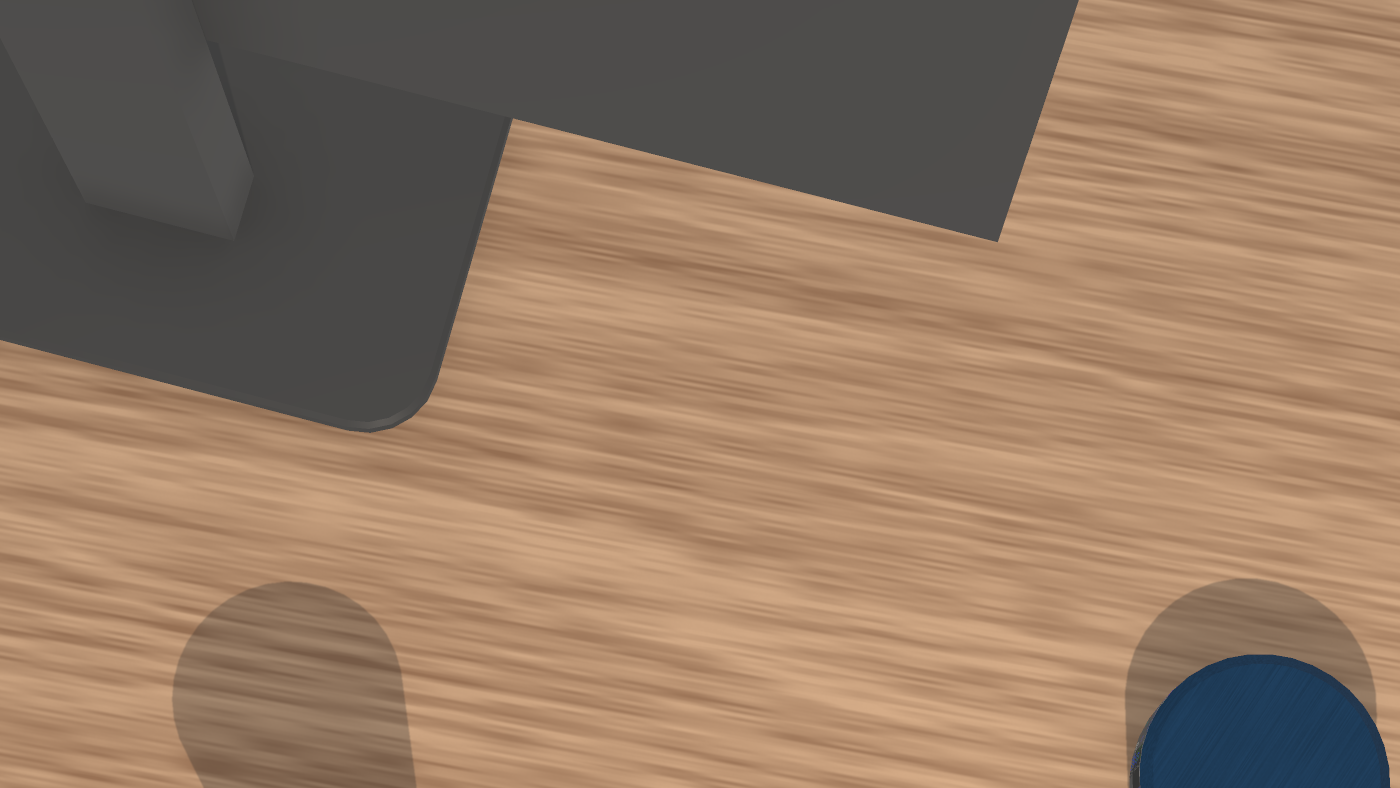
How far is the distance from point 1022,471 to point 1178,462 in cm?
5.5

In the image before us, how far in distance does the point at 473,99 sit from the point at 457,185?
151 mm

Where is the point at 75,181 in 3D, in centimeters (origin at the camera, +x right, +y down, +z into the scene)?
(-21.8, -7.4, 126.4)

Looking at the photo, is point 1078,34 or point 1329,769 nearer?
point 1329,769

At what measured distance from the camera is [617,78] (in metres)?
1.086

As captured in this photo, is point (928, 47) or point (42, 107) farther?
point (42, 107)

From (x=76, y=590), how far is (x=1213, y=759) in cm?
39.8

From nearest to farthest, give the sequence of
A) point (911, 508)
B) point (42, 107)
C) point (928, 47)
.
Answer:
point (928, 47), point (42, 107), point (911, 508)

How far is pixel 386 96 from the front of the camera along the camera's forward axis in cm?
130.0

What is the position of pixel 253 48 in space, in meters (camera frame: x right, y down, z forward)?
(-0.142, -0.110, 1.152)

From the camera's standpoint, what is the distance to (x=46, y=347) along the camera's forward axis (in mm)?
1278

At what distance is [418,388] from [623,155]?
115mm

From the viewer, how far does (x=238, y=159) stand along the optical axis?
125.6cm

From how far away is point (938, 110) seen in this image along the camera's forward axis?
1038mm

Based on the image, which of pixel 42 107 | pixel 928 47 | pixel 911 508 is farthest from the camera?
pixel 911 508

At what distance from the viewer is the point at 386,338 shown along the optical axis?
1279 mm

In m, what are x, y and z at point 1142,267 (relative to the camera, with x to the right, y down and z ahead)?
(0.159, -0.045, 1.299)

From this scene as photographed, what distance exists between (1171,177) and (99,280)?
1.265 ft

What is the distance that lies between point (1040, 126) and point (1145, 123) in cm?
3.8

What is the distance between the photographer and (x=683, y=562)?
1.271 metres

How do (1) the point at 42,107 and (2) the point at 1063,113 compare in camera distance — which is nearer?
(1) the point at 42,107

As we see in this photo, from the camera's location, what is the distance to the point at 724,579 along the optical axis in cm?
127.0

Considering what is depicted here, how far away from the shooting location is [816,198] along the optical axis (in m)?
1.304
